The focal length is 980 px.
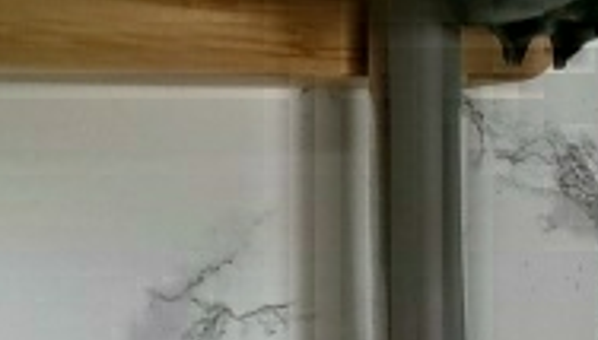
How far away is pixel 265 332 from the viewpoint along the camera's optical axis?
7.82 inches

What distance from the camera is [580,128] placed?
265 millimetres

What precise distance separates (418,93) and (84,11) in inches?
2.39

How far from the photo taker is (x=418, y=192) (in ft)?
0.582

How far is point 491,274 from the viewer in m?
0.244

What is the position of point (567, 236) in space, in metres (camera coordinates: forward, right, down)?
(0.261, 0.073, 0.018)

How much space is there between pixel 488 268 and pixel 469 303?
0.035ft

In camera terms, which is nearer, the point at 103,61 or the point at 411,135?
the point at 103,61

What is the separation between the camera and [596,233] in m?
0.269

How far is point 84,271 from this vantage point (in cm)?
17.6

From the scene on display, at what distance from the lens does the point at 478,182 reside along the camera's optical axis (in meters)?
0.242

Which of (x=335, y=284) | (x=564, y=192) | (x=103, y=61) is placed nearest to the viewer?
(x=103, y=61)

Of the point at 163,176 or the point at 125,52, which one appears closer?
the point at 125,52

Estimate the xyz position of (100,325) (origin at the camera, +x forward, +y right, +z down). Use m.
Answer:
(0.177, -0.035, 0.028)

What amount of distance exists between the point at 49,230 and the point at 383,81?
6.5 centimetres

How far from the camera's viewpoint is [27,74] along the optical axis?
162 millimetres

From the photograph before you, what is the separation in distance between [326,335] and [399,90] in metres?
0.059

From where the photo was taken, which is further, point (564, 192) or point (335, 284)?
point (564, 192)

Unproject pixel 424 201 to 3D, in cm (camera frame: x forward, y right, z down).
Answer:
(17.7, 2.3, 0.6)

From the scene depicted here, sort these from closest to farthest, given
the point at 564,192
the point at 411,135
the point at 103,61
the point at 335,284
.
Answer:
1. the point at 103,61
2. the point at 411,135
3. the point at 335,284
4. the point at 564,192

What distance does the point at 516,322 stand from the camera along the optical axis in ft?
0.815

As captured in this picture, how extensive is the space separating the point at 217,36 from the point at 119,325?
0.055 meters
